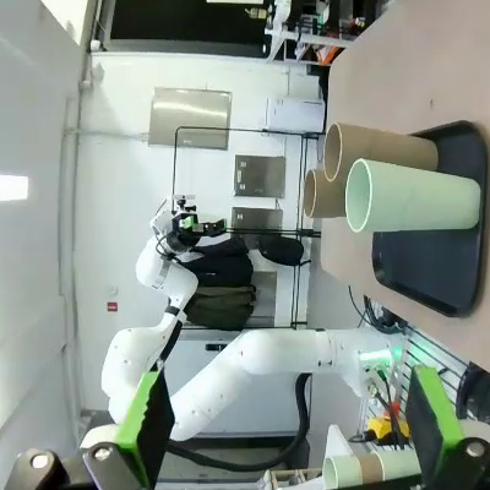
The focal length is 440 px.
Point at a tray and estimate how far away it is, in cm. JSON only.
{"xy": [434, 267], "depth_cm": 63.6}
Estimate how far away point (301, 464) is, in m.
4.496
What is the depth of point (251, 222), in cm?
441.5
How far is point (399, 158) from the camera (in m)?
0.601
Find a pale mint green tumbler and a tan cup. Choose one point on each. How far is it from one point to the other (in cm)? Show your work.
Pale mint green tumbler: at (390, 199), depth ≈ 47.8 cm
Tan cup: at (349, 143), depth ≈ 57.9 cm
Offset across the image ≈ 9.3 cm
Depth offset = 57.9 − 47.8 = 10.1 cm
Straight-line distance = √(offset across the image² + depth offset²) = √(9.3² + 10.1²) = 13.7 cm
